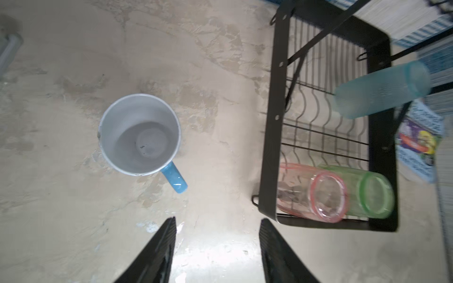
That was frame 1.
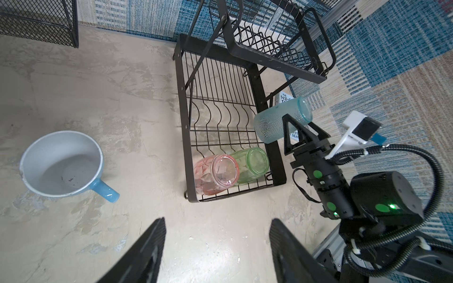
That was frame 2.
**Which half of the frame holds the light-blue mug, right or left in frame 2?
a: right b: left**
b

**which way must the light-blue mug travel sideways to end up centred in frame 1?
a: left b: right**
b

